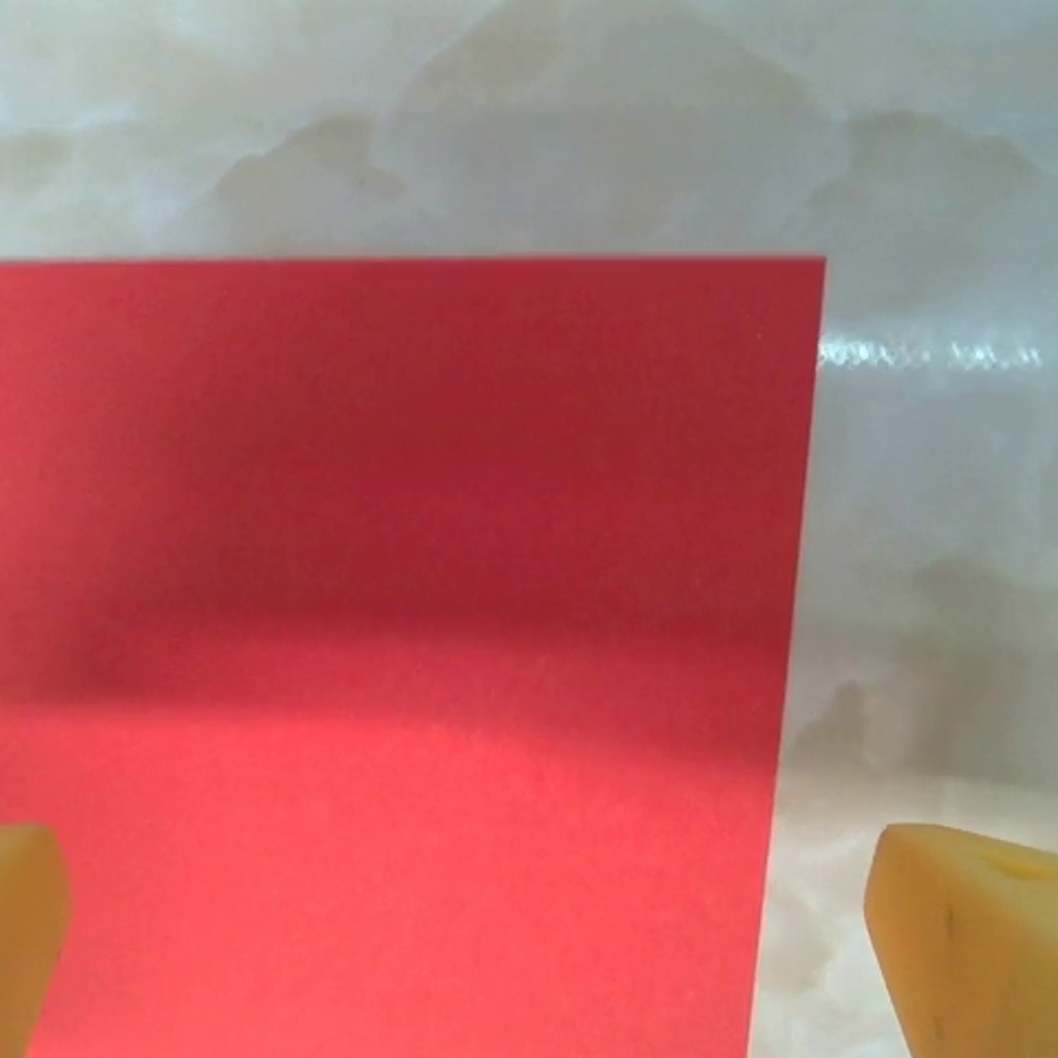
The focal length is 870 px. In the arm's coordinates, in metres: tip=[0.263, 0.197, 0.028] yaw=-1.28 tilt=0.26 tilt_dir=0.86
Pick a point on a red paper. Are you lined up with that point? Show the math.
Red paper: pixel (347, 589)
Going straight down, the gripper lands at: (491, 765)
Offset right in the image ≈ -0.018 m
Offset up in the image ≈ 0.023 m
Image right, in the arm's axes = (cos(yaw), sin(yaw)) = (cos(-1.28), sin(-1.28)) = (0.287, -0.958)
Image up, in the arm's axes = (-sin(yaw), cos(yaw)) = (0.958, 0.287)
Move = offset right * image right + offset up * image up = -0.018 * (0.287, -0.958) + 0.023 * (0.958, 0.287) = (0.017, 0.024) m
New position = tip + move = (0.263, 0.197) + (0.017, 0.024) = (0.280, 0.221) m
Length of the move = sqrt(0.017^2 + 0.024^2) = 0.029 m
Lined up (within 0.02 m)? 0.029 >= 0.02, so no
